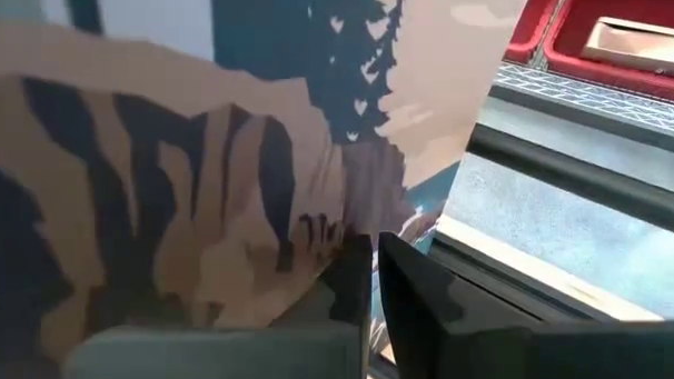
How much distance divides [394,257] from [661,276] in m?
1.283

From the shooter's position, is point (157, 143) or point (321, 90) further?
point (321, 90)

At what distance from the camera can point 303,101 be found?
0.234ft

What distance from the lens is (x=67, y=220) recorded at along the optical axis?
0.047 m

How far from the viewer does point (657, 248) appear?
1021 mm

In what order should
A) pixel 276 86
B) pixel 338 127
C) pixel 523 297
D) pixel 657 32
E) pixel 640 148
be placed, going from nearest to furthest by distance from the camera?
pixel 276 86, pixel 338 127, pixel 523 297, pixel 657 32, pixel 640 148

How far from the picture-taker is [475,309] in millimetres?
62

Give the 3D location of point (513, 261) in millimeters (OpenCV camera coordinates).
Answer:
(119, 49, 241)

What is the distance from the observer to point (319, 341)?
34 millimetres

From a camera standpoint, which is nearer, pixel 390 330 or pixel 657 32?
pixel 390 330

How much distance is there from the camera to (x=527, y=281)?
22.9cm

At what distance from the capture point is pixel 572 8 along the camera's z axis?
3.226 feet

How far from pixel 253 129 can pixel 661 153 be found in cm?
144.0

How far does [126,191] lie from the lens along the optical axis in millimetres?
51

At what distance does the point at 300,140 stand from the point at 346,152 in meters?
0.019

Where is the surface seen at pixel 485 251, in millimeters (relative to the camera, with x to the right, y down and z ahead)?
(101, 42, 244)

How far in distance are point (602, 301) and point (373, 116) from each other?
22.3 cm

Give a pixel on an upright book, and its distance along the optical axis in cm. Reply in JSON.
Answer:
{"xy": [199, 180], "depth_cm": 6.0}
